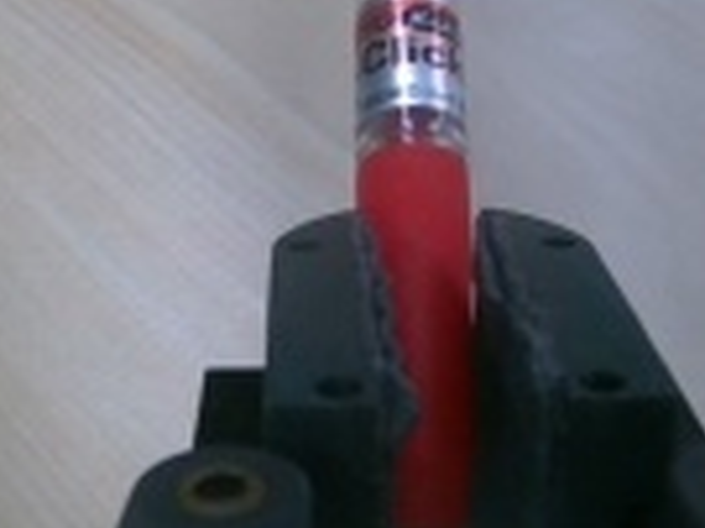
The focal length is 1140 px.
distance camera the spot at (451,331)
Roughly 9.7 cm.
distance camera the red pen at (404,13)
Roughly 11.2 cm.
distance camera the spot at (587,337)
Roughly 8.3 cm.
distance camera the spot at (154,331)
Roughly 17.8 cm.
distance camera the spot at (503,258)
Roughly 9.5 cm.
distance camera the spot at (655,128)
Roughly 19.2 cm.
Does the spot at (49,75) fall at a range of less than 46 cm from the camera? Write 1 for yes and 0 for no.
1
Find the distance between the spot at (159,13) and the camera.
Maybe 21.6 cm.
